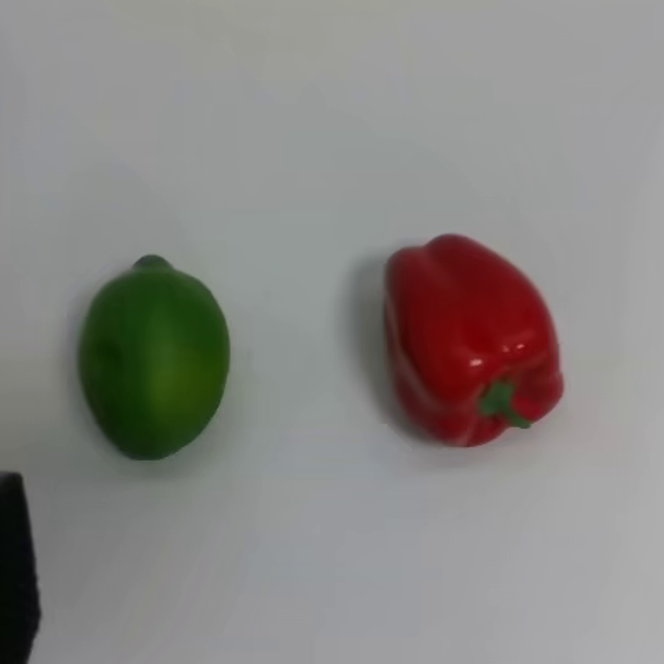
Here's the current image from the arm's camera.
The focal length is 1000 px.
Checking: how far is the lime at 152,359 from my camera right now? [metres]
0.411

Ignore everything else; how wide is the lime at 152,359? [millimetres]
68

